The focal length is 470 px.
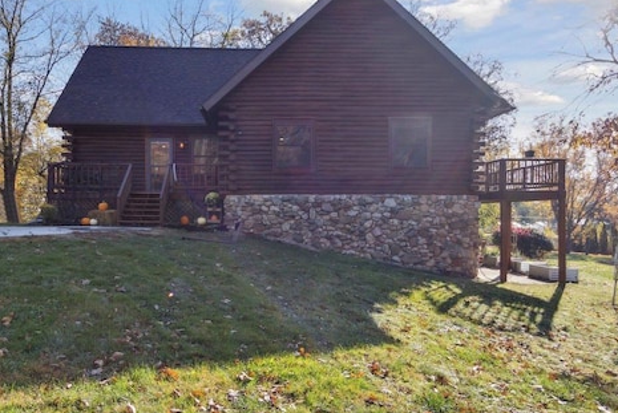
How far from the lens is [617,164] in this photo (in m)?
19.0

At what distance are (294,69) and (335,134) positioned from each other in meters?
2.44

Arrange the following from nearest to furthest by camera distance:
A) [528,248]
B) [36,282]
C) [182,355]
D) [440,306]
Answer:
[182,355], [36,282], [440,306], [528,248]

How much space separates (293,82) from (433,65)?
4539 mm

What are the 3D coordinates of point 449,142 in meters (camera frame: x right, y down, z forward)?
(4.48, -2.05, 15.55)

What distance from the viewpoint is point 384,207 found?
1520 centimetres

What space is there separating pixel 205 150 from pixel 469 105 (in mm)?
9691

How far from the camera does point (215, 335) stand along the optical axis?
20.4 ft

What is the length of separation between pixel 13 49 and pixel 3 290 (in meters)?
21.6

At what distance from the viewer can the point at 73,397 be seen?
4156 millimetres

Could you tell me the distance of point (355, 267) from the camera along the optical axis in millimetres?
12740

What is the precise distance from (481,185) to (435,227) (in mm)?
2850

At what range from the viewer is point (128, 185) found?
15.7m

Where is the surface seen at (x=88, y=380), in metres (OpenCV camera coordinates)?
(-2.24, 1.76, 4.55)

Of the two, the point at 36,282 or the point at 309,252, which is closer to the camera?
the point at 36,282

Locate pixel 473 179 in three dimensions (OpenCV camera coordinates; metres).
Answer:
(5.28, -0.86, 15.72)

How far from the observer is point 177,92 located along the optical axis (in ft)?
62.2

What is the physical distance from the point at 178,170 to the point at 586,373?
561 inches

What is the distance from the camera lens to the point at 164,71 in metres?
20.3

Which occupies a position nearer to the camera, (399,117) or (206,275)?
(206,275)

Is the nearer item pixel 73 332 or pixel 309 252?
pixel 73 332

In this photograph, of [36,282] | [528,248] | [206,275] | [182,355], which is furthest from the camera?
[528,248]

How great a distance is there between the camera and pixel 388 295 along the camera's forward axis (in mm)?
10534
